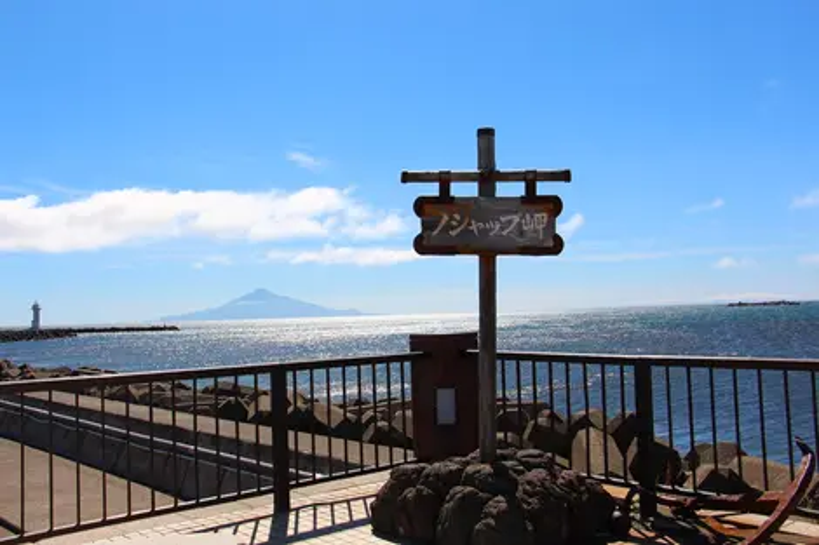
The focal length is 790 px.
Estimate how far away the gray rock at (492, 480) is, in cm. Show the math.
Edge pixels: (464, 470), (517, 484)
Actual size ≈ 35.3 cm
Size in pixels = sqrt((517 - 464)^2 + (484 - 470)^2) = 55 px
Depth = focal length * actual size / size in pixels = 790 * 35.3 / 55 = 507.0 cm
